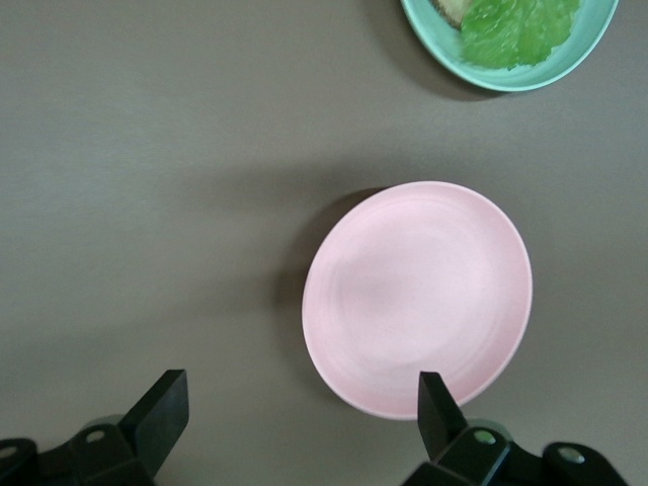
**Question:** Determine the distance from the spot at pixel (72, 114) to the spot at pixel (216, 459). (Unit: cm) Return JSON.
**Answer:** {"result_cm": 28.2}

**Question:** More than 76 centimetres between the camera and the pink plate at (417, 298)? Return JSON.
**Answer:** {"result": false}

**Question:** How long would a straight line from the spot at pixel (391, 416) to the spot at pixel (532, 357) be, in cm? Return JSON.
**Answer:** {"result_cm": 16.7}

